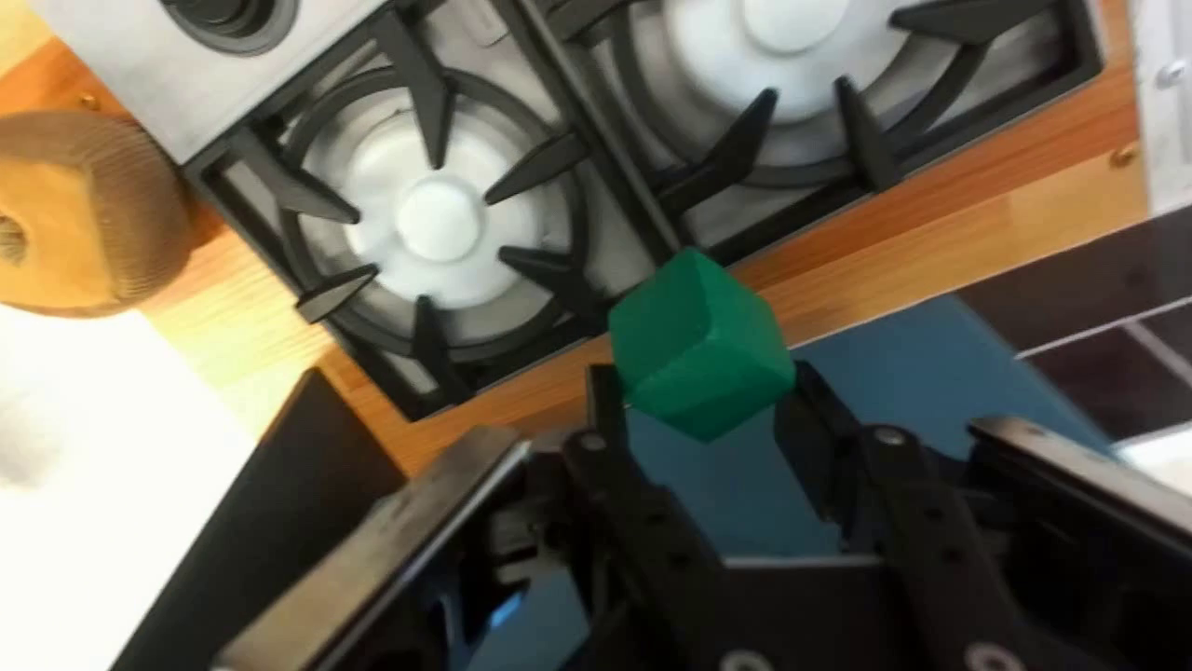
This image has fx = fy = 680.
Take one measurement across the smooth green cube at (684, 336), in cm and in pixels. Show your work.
Physical size ≈ 4.0 cm
Edges: (642, 284), (750, 416)
Size in pixels = sqrt((750 - 642)^2 + (416 - 284)^2) = 171 px
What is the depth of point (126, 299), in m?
0.250
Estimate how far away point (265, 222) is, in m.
0.258
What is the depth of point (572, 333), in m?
0.265
